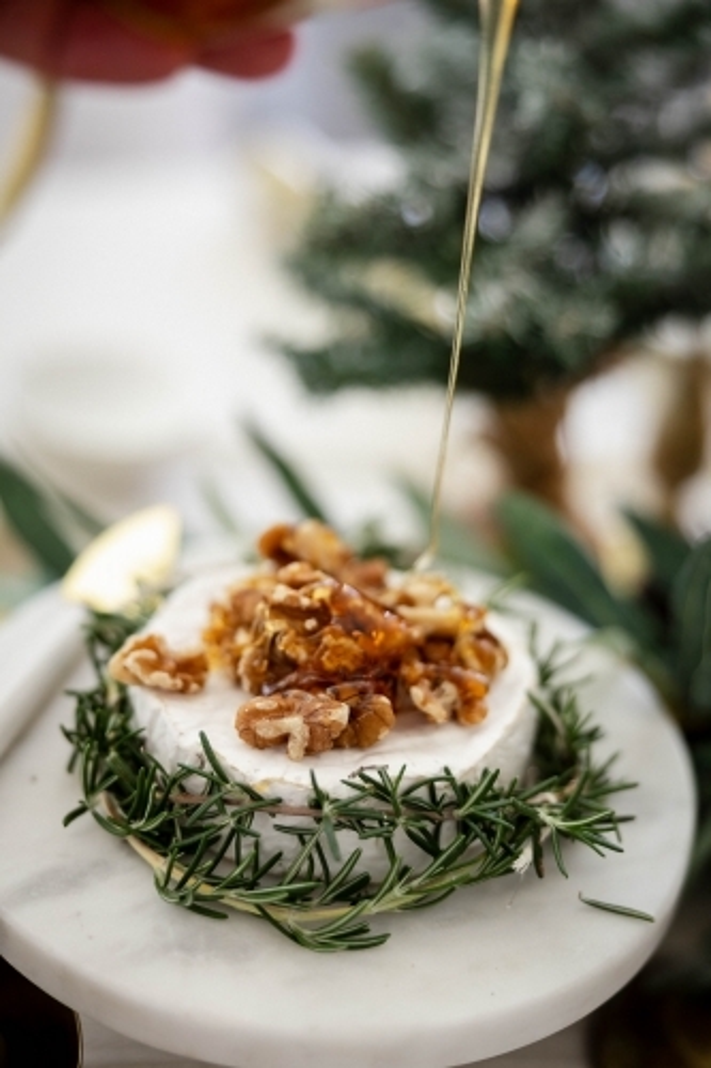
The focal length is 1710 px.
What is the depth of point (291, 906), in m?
0.43
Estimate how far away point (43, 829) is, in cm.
45.8
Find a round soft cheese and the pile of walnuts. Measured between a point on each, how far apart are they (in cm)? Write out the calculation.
Round soft cheese: at (332, 765), depth ≈ 44.2 cm
Pile of walnuts: at (334, 646), depth ≈ 45.3 cm
Offset across the image ≈ 3.0 cm
Depth offset = 45.3 - 44.2 = 1.1 cm
Distance = sqrt(offset across the image^2 + depth offset^2) = sqrt(3.0^2 + 1.1^2) = 3.2 cm
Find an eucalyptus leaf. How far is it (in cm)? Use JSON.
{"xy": [566, 569], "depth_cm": 61.0}
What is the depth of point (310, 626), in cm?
45.8
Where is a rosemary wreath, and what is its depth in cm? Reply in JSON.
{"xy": [374, 810], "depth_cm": 43.2}
